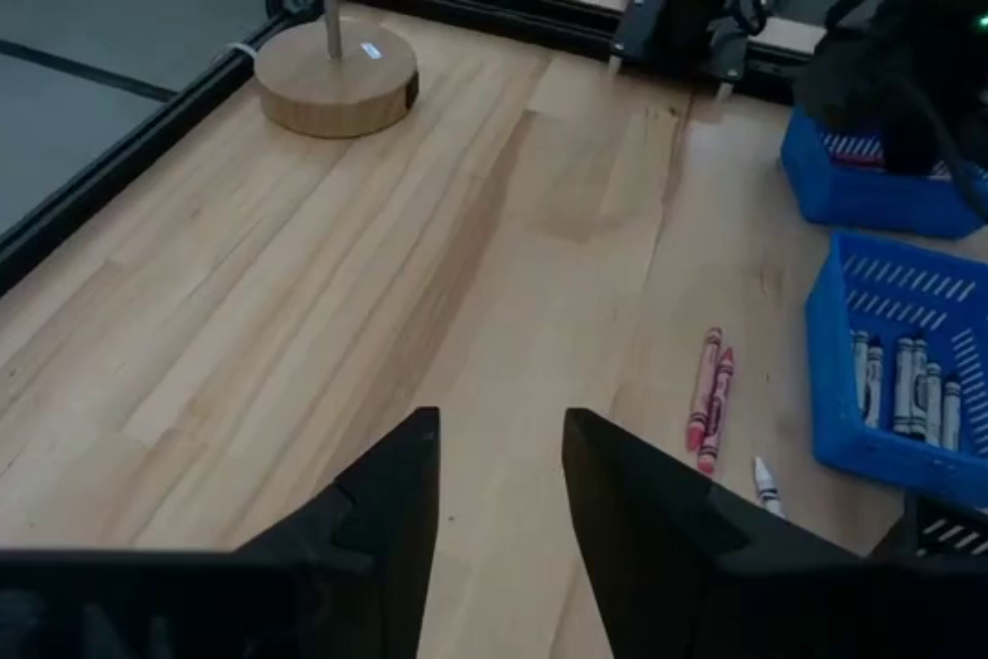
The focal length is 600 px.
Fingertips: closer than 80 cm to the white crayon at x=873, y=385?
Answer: Yes
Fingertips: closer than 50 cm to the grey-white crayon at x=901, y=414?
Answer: Yes
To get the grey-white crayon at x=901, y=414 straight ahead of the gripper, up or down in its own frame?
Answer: Down
